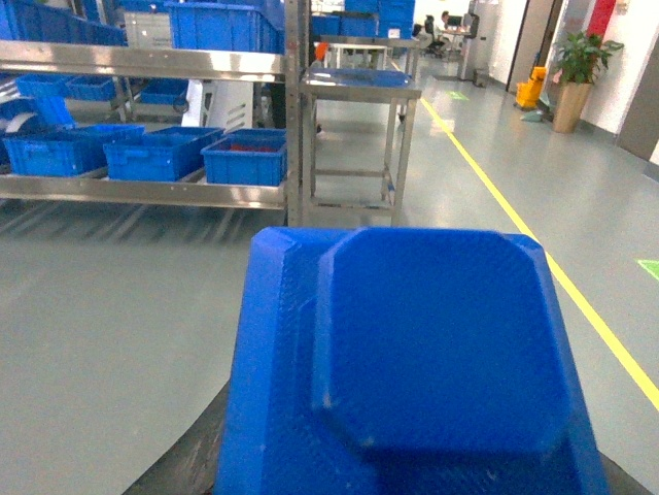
closer: the surface at 55,20 or the surface at 162,32 = the surface at 55,20
farther from lens, the surface at 376,210 or the surface at 374,237 = the surface at 376,210
camera range to the surface at 428,255 = 6 cm
measured distance the surface at 428,255 to the surface at 171,21 = 188 cm
the surface at 162,32 / the surface at 374,237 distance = 260 cm
